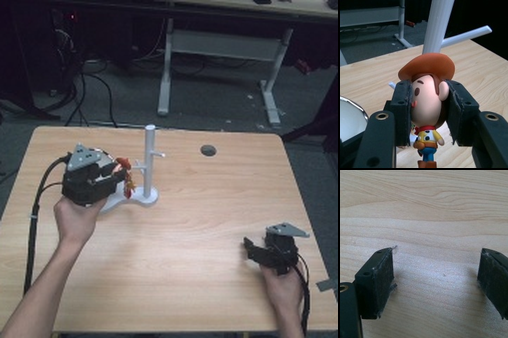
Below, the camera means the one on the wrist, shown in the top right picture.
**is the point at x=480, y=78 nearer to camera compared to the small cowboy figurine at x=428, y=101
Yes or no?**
No

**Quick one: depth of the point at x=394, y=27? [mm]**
Around 2119 mm

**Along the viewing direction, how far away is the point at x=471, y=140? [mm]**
Around 81 mm

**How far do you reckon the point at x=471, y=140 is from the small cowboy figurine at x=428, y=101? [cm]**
Around 3.1 cm

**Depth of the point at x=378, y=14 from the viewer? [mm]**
Around 1507 mm

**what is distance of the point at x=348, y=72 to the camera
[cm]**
Around 38.7 cm

